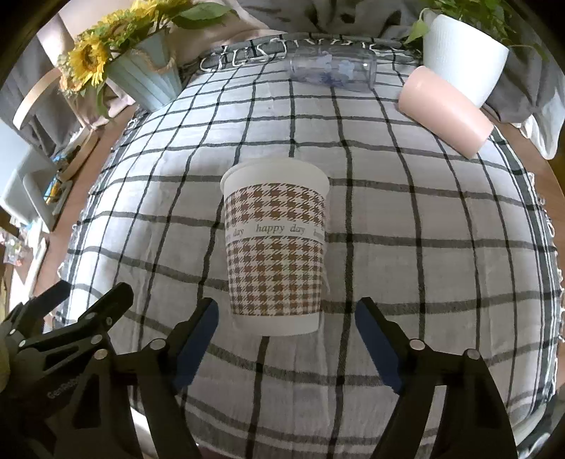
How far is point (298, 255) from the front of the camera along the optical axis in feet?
0.361

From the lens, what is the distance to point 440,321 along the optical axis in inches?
4.97

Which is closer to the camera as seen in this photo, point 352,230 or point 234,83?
point 352,230

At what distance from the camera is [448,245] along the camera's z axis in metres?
0.147

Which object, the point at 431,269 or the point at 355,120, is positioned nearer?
the point at 431,269

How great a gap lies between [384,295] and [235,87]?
1.245 ft

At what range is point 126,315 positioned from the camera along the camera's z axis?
0.170 m

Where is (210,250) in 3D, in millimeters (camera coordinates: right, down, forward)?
(-65, 7, 181)

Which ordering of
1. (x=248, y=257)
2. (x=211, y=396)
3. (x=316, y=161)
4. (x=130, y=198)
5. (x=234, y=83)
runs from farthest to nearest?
(x=234, y=83) → (x=130, y=198) → (x=316, y=161) → (x=211, y=396) → (x=248, y=257)

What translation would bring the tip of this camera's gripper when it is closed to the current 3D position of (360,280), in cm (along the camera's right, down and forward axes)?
(5.4, -0.9, 2.2)

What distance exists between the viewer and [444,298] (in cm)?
13.2

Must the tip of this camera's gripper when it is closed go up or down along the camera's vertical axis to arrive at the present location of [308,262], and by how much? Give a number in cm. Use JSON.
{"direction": "up", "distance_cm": 2.6}

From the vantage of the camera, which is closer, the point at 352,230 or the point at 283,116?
the point at 352,230

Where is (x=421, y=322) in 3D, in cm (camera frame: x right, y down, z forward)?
(10.0, 5.9, 13.0)

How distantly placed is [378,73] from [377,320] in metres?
0.392

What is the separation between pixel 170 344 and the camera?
0.067 m

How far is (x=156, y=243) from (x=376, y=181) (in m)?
0.224

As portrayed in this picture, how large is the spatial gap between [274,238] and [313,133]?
0.540ft

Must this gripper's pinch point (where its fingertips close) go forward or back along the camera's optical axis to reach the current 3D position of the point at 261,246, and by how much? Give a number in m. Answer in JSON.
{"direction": "back", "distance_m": 0.020}

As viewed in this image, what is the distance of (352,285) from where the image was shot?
0.151 m

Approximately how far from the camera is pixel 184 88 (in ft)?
1.170

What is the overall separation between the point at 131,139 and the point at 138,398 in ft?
1.375

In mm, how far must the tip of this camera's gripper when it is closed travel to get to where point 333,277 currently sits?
44

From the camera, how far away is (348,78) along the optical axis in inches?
8.51

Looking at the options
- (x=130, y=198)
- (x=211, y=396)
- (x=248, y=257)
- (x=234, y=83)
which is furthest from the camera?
(x=234, y=83)

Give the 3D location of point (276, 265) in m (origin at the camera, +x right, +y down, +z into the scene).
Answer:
(-0.004, 0.011, 0.106)

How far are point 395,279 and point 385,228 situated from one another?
4.3 centimetres
